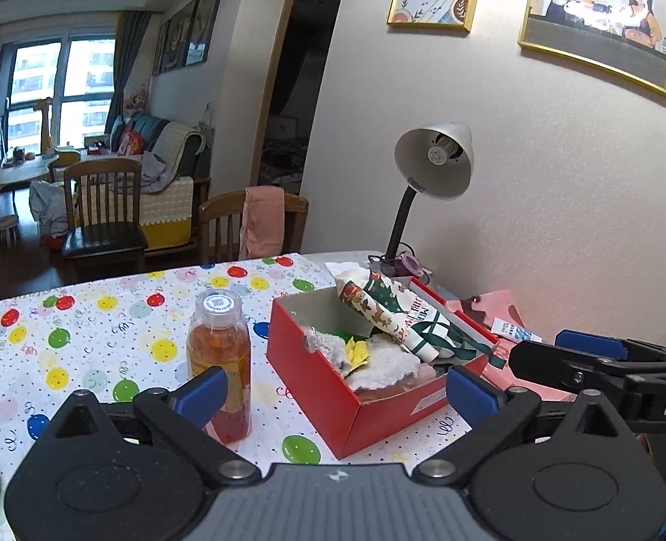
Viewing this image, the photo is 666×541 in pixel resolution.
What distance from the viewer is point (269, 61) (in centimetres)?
189.5

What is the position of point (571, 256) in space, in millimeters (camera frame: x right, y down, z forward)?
(536, -39, 633)

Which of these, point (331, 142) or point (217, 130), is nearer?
point (331, 142)

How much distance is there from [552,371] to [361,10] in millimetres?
1265

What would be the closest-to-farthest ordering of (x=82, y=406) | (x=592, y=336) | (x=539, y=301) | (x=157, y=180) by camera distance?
(x=82, y=406) < (x=592, y=336) < (x=539, y=301) < (x=157, y=180)

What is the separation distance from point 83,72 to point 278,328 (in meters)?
4.910

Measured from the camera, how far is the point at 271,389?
45.0 centimetres

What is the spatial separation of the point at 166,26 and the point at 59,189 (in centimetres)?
239.2

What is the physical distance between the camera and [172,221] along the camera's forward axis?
187.5cm

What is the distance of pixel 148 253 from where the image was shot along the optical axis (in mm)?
1858

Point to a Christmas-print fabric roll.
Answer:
(396, 316)

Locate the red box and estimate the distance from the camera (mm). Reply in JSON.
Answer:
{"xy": [341, 393], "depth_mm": 343}

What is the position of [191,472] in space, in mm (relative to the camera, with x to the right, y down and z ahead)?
(-28, 38, 53)

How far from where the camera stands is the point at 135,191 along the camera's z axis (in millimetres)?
1582

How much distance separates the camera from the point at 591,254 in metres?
0.595

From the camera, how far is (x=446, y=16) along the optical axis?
0.709 m

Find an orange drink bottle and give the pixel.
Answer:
[220,362]

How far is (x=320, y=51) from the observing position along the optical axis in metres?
3.715

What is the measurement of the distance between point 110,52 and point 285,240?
429.0 centimetres

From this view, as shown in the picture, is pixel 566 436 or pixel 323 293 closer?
pixel 566 436

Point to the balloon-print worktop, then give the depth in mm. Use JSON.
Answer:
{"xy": [113, 321], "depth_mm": 488}

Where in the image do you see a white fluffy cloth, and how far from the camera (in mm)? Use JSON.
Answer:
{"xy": [386, 362], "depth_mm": 407}
